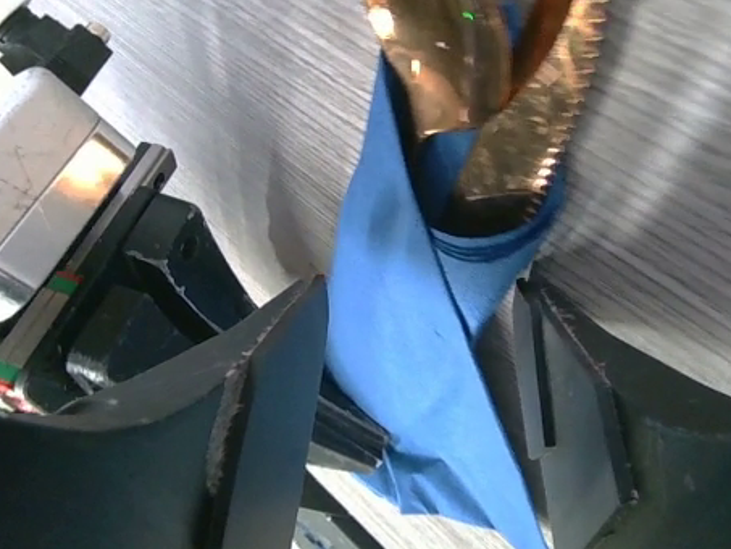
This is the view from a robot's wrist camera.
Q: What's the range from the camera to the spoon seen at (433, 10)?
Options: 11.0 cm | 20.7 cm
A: 11.0 cm
